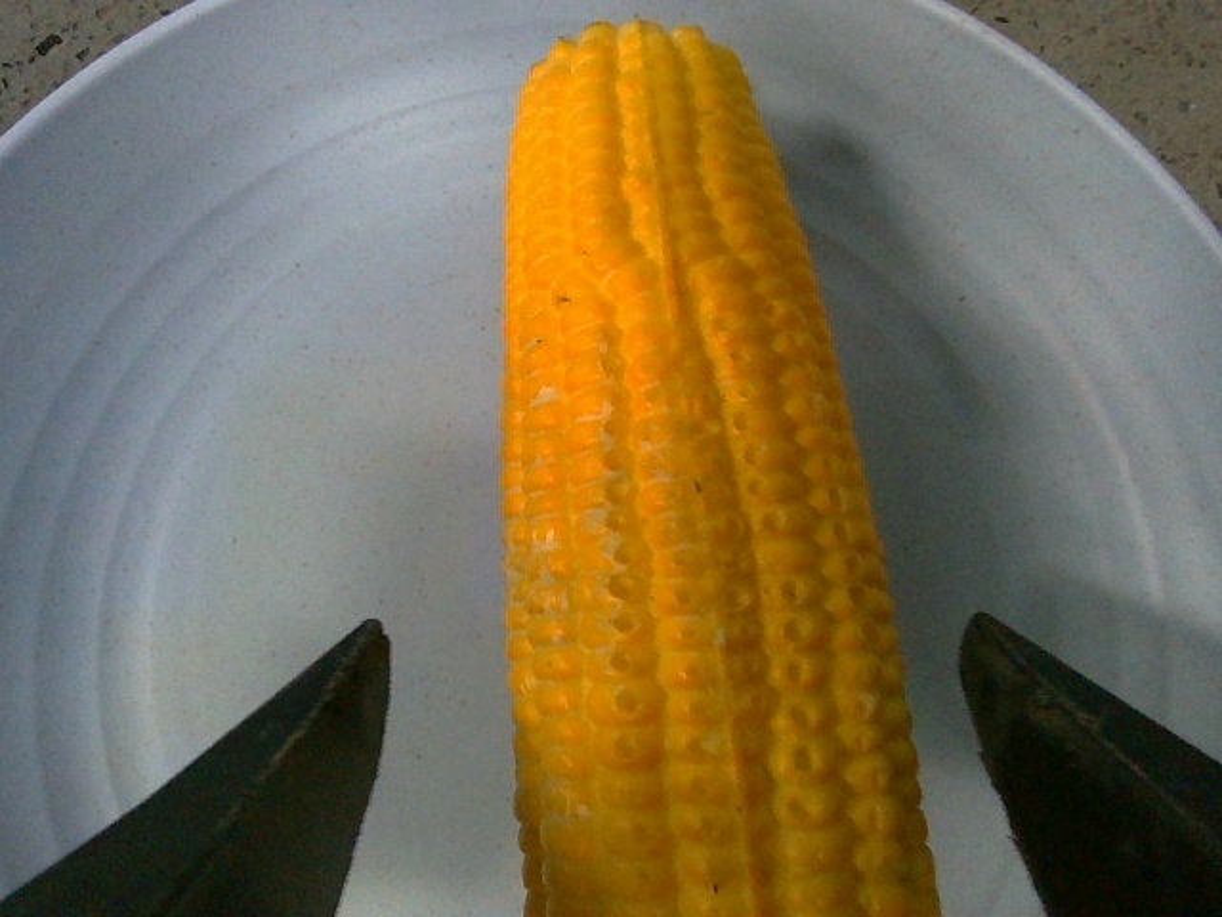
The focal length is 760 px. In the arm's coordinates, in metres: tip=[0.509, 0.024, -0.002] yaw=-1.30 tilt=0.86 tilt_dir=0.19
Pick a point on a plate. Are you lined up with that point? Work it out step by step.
Plate: at (252, 209)
Spot straight below the gripper: (670, 637)
Gap right in the image ≈ -0.069 m
Gap up in the image ≈ 0.071 m
Image right, in the arm's axes = (cos(yaw), sin(yaw)) = (cos(-1.30), sin(-1.30)) = (0.267, -0.964)
Image up, in the arm's axes = (-sin(yaw), cos(yaw)) = (0.964, 0.267)
Move = gap right · image right + gap up · image up = -0.069 · (0.267, -0.964) + 0.071 · (0.964, 0.267) = (0.050, 0.085) m
Goal = tip + move = (0.509, 0.024) + (0.050, 0.085) = (0.559, 0.109) m
Length of the move = √(0.050² + 0.085²) = 0.099 m
Lined up (within 0.02 m)? 0.099 ≥ 0.02, so no
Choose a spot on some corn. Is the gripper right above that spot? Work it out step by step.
Corn: at (715, 749)
Spot straight below the gripper: (670, 637)
Gap right in the image ≈ 0.001 m
Gap up in the image ≈ -0.014 m
Image right, in the arm's axes = (cos(yaw), sin(yaw)) = (cos(-1.30), sin(-1.30)) = (0.267, -0.964)
Image up, in the arm's axes = (-sin(yaw), cos(yaw)) = (0.964, 0.267)
Move = gap right · image right + gap up · image up = 0.001 · (0.267, -0.964) + (-0.014) · (0.964, 0.267) = (-0.013, -0.005) m
Goal = tip + move = (0.509, 0.024) + (-0.013, -0.005) = (0.496, 0.019) m
Length of the move = √((-0.013)² + (-0.005)²) = 0.014 m
Lined up (within 0.02 m)? 0.014 < 0.02, so yes
